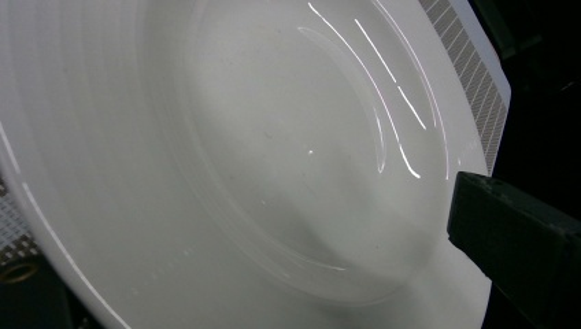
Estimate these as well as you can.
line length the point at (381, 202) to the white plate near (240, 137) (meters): 0.077
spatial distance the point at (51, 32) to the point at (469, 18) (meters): 0.370
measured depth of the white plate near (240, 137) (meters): 0.114
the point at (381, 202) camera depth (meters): 0.145
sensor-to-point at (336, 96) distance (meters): 0.153
